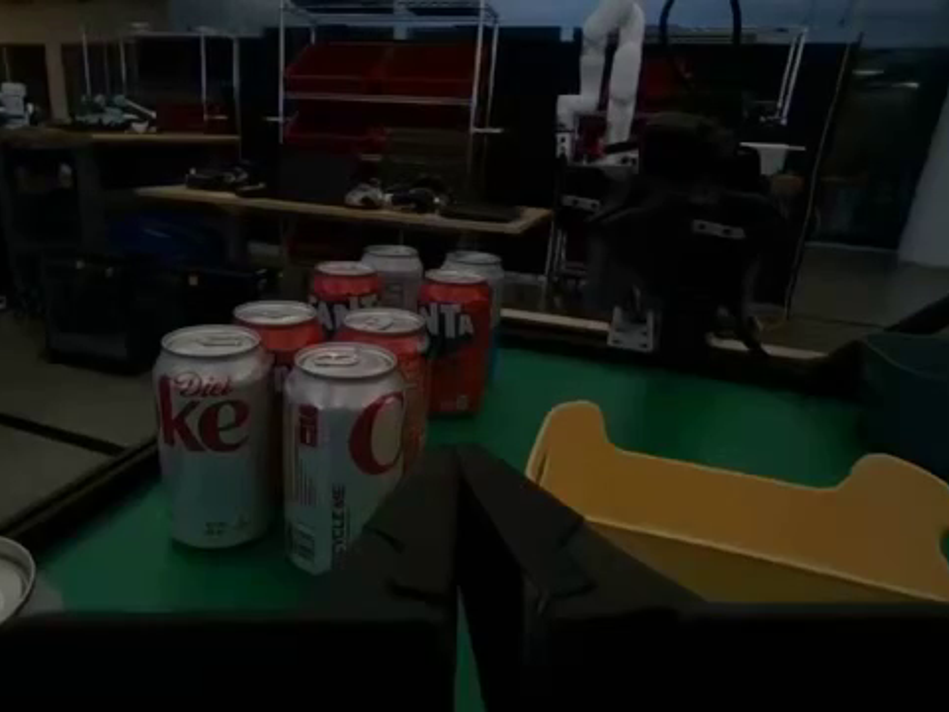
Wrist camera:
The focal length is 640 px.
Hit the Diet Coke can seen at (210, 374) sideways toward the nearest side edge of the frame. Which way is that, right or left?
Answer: left
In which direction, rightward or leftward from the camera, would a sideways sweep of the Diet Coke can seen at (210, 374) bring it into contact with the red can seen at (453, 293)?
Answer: rightward
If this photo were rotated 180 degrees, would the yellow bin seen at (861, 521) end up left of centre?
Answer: yes
